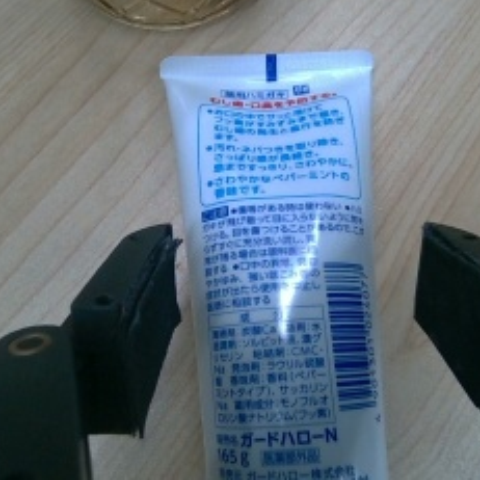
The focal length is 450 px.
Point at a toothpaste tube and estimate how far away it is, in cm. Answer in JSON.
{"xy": [269, 111], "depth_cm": 12.7}
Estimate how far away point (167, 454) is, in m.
0.12
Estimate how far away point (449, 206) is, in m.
0.13
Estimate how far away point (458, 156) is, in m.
0.14
